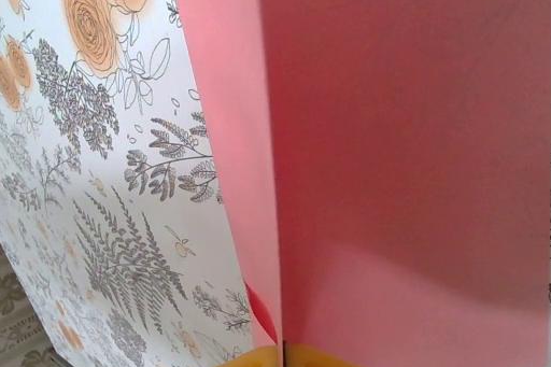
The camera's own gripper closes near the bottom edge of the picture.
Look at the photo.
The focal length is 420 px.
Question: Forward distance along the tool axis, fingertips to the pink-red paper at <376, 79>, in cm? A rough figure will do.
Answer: about 3cm

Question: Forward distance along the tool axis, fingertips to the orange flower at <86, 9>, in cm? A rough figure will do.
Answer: about 12cm

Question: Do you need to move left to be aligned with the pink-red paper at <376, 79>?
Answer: no

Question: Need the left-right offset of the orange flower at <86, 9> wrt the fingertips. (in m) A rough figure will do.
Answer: 0.08m left

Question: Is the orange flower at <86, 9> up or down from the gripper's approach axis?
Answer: up

